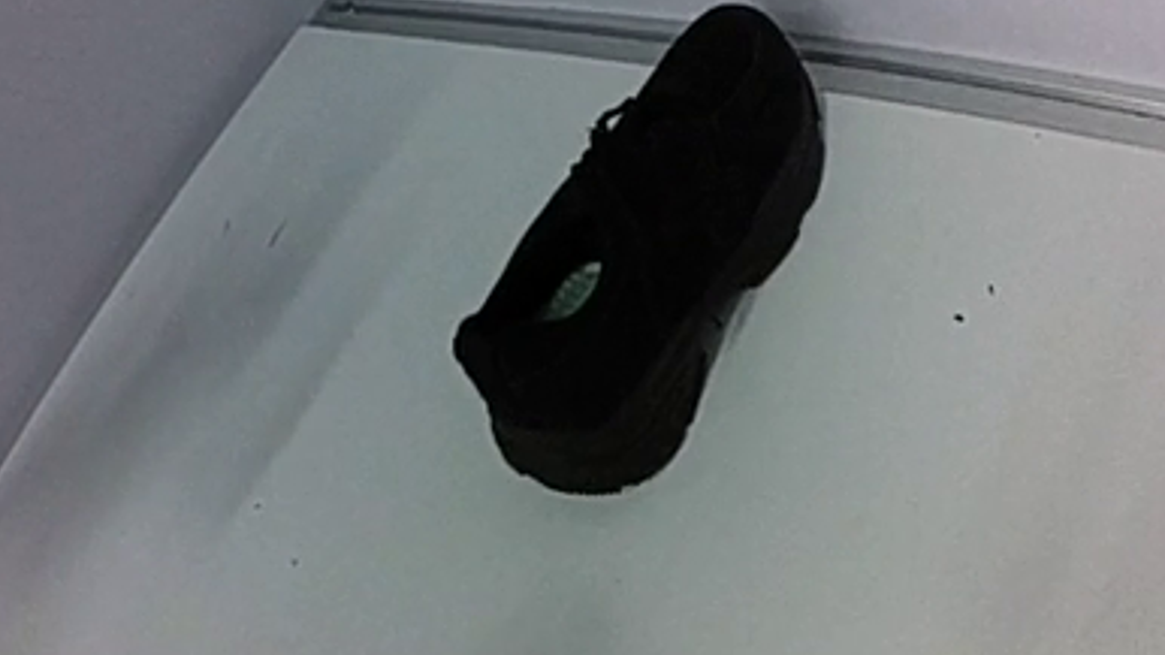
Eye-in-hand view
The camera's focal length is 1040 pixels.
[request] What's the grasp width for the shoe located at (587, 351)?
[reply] about 99 mm
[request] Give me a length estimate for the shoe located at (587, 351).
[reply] about 260 mm
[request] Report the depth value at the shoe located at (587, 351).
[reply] about 449 mm
